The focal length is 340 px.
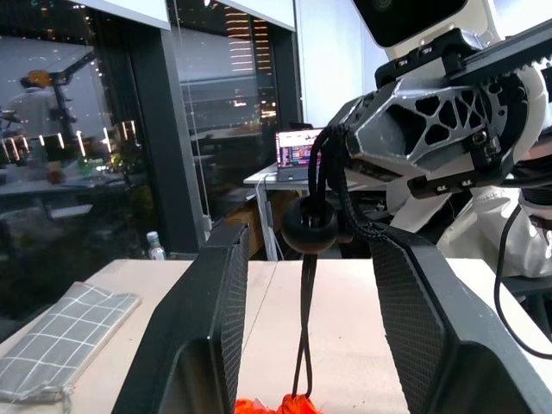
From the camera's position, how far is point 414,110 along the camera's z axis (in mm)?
94

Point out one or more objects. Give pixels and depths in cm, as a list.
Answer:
- checked pouch (61, 337): 49.1 cm
- round black stopper (308, 228): 10.8 cm

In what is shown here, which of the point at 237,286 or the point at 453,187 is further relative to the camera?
the point at 453,187

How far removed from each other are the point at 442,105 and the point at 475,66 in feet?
0.075

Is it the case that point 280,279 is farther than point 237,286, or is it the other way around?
point 280,279

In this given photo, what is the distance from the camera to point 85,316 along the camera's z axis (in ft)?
1.760

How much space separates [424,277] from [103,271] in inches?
32.16

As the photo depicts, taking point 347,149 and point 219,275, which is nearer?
point 219,275

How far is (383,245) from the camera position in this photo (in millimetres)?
95

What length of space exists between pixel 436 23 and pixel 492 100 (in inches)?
1.77

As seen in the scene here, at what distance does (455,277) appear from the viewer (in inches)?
2.78

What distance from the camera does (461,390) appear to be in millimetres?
66

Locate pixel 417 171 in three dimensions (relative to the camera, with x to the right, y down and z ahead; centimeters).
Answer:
(4.2, -1.1, 10.0)

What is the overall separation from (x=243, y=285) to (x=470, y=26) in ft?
0.454

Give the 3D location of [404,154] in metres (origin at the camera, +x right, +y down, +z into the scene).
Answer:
(0.036, -0.015, 0.094)

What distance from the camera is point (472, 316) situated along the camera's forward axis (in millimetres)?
63

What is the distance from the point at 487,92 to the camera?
11.3cm

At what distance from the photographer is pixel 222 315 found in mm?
64
